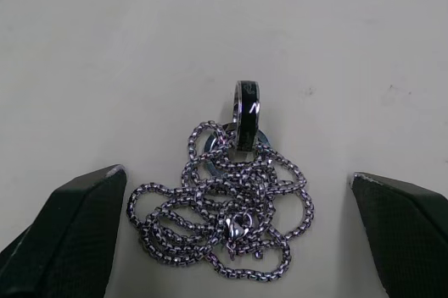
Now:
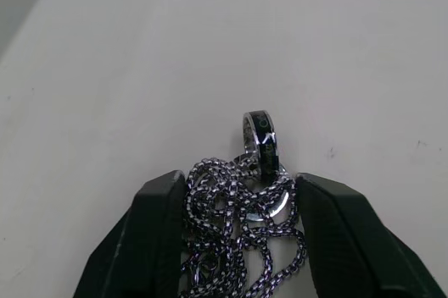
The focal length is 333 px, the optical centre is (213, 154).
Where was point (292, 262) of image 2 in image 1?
moved
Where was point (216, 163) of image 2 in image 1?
moved
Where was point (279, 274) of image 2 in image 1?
moved
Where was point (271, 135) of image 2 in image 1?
moved
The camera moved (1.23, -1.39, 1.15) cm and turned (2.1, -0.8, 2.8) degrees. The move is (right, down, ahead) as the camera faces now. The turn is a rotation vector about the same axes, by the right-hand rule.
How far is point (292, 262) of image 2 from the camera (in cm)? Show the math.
Match in image 1: it moved, so can't triangulate
Depth by eye: about 10.1 cm
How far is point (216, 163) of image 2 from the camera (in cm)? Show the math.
Match in image 1: it moved, so can't triangulate
Depth by eye: about 10.5 cm
